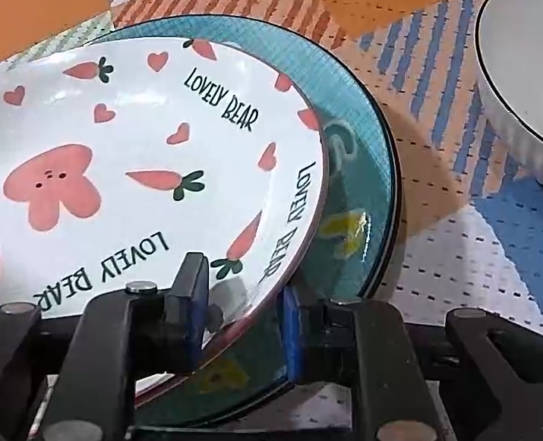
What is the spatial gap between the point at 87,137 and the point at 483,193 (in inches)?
6.69

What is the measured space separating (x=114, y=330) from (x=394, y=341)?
0.140 ft

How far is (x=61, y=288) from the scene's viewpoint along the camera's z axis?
18.4cm

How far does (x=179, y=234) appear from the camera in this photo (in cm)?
18.3

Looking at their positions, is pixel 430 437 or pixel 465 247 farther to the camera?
pixel 465 247

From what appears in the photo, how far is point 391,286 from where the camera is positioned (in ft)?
0.737

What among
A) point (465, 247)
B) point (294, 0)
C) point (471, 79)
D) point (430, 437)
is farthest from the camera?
point (294, 0)

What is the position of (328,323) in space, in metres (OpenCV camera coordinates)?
(0.011, 0.019, 0.104)

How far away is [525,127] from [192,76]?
0.408 feet

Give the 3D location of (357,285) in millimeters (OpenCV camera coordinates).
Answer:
(25, 19, 164)

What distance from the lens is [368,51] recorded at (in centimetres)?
29.1

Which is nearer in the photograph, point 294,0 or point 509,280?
point 509,280

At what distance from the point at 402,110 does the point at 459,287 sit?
95 mm

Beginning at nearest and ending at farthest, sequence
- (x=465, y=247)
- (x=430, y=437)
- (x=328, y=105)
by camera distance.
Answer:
(x=430, y=437), (x=328, y=105), (x=465, y=247)

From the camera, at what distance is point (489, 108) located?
20.2 centimetres

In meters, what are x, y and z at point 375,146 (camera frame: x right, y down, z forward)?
(0.036, -0.025, 0.190)

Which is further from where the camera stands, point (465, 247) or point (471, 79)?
point (471, 79)

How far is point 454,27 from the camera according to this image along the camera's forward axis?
0.291 m

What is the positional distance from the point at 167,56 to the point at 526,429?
0.646ft

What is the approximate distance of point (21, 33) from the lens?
35.8cm

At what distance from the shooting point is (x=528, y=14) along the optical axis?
22.8 centimetres

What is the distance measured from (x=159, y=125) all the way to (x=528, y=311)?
0.536ft

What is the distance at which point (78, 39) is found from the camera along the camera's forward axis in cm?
34.0
